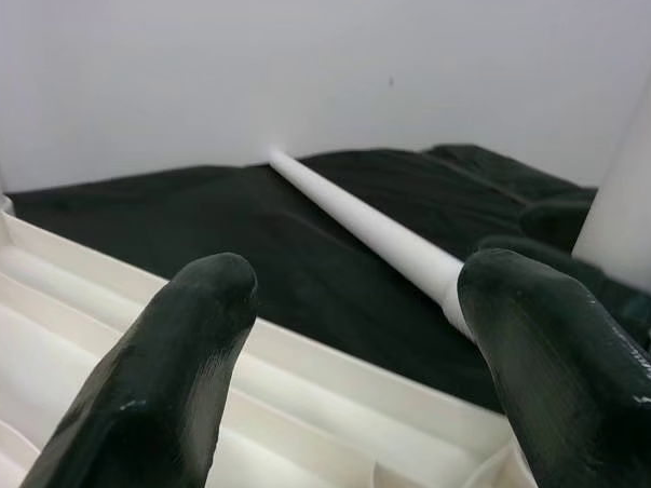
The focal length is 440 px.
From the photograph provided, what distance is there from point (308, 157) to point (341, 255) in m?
0.278

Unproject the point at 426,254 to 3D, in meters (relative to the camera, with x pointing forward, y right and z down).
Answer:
(0.360, 0.082, 0.009)

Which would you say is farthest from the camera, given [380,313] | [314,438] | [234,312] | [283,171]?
[283,171]

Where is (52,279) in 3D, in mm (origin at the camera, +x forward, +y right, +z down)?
(364, -231, 30)

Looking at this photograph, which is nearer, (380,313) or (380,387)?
(380,387)

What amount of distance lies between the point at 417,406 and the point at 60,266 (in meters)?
0.317

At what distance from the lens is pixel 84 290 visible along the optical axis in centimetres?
35.1

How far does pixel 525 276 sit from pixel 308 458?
18.7 cm

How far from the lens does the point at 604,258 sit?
5.89 inches

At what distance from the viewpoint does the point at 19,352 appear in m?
0.284

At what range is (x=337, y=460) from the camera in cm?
21.9

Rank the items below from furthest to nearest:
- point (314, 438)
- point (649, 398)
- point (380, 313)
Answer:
point (380, 313) > point (314, 438) > point (649, 398)

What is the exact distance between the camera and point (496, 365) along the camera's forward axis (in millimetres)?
86

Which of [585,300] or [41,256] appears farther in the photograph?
[41,256]

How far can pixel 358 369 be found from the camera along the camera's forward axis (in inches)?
10.75

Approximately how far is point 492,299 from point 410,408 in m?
0.192

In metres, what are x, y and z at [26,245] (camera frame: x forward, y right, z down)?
(0.378, -0.263, 0.001)

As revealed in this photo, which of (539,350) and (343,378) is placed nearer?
(539,350)

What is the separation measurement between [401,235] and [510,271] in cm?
30.8

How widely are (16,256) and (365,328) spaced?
0.309m

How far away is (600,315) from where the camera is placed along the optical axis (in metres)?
0.067

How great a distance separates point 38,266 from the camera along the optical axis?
0.375 metres

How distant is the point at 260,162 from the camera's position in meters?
0.631
